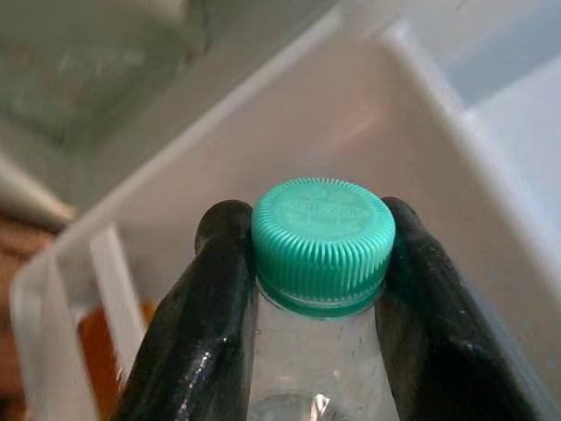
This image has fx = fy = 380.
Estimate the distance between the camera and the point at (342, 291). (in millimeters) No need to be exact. 72 mm.
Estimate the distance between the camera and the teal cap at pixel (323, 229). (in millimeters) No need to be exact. 74 mm.
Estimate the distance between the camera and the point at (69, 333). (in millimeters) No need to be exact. 273 mm.
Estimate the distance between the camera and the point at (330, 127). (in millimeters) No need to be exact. 221 mm.
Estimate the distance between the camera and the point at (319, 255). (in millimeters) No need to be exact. 68 mm.
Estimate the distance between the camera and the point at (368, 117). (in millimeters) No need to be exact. 208 mm.
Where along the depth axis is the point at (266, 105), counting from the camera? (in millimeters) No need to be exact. 207 mm.
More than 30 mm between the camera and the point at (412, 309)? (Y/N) Y.
